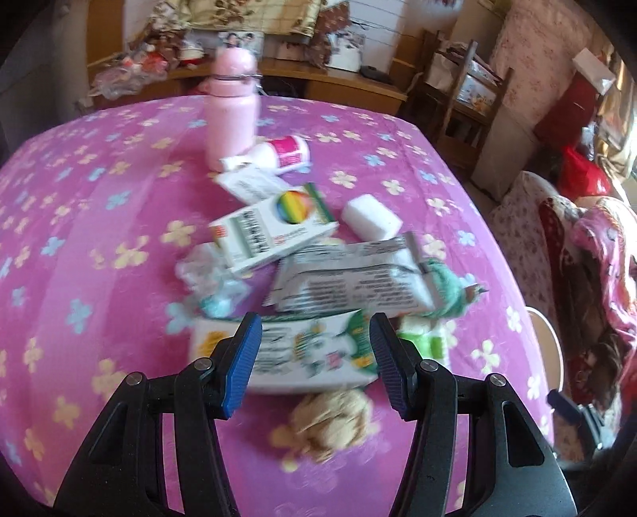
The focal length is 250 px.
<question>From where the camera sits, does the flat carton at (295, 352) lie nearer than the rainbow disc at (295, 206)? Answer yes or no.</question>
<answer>Yes.</answer>
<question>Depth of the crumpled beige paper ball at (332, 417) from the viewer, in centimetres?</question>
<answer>Approximately 12.9 cm.</answer>
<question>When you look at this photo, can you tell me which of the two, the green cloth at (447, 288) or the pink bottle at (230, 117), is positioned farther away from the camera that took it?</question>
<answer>The pink bottle.</answer>
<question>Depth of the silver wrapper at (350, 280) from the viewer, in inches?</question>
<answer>Approximately 7.2 in.</answer>
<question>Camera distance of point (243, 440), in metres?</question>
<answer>Approximately 0.141 m.</answer>
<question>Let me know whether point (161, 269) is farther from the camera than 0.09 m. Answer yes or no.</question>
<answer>Yes.</answer>
